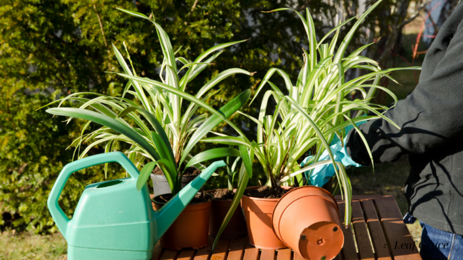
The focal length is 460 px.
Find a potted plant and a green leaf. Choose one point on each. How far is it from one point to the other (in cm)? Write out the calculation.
Potted plant: pixel (162, 128), depth ~ 98.2 cm
Green leaf: pixel (185, 97), depth ~ 91.5 cm
Gap across the image ~ 8.3 cm
Depth gap = 98.2 - 91.5 = 6.7 cm
Total distance = sqrt(gap across the image**2 + depth gap**2) = sqrt(8.3**2 + 6.7**2) = 10.7 cm
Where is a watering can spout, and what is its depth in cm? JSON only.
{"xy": [181, 201], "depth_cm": 94.9}
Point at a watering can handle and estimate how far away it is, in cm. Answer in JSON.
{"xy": [75, 168], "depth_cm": 89.9}
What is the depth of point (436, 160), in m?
0.973
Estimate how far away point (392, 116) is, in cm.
93.1
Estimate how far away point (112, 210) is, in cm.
89.3
